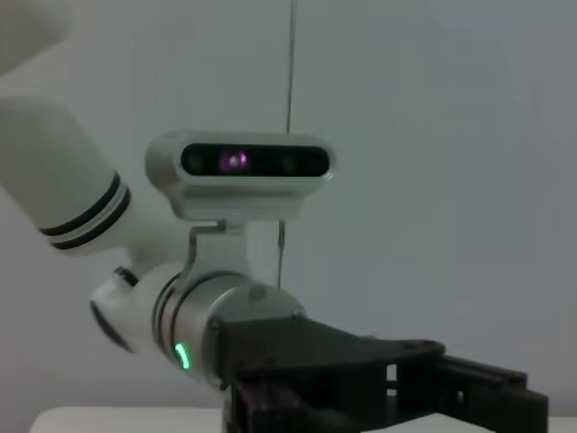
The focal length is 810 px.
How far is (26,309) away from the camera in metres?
0.790

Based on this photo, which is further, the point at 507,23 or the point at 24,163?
the point at 507,23

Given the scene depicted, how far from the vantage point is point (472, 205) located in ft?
2.653

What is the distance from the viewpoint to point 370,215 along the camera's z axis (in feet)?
2.629

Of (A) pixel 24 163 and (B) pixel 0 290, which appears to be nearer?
(A) pixel 24 163

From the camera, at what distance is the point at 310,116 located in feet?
2.555

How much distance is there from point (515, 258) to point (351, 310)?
17.4 centimetres

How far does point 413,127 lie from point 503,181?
0.350ft

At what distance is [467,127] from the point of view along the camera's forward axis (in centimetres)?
79.4

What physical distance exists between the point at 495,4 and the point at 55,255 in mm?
482

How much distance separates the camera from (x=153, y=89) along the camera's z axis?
762 mm

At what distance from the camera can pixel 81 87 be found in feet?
2.482

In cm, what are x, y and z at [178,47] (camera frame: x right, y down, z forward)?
(-10.2, -15.7, 75.7)

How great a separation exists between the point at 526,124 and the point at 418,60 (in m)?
0.126

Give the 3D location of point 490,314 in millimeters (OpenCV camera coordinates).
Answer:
(204, 99, 830)

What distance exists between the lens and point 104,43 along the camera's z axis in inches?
29.56

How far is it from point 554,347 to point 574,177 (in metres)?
0.175

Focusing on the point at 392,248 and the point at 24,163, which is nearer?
the point at 24,163

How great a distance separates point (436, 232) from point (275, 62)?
231 mm

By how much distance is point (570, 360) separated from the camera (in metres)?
0.845

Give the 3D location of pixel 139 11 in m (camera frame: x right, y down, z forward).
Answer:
(-0.137, -0.188, 0.748)
